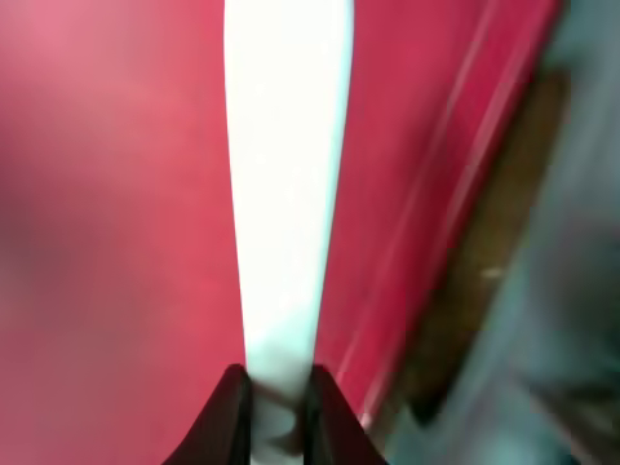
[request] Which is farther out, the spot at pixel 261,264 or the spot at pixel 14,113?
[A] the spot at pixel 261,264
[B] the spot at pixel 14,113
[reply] [B]
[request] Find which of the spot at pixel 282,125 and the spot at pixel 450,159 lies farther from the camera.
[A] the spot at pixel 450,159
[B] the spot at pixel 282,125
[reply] [A]
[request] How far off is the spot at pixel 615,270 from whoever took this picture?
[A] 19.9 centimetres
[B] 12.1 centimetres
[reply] [B]
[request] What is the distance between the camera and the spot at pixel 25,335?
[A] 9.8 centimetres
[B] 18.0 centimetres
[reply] [B]
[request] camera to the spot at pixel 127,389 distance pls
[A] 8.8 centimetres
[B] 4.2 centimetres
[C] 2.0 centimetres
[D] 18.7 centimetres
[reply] [D]
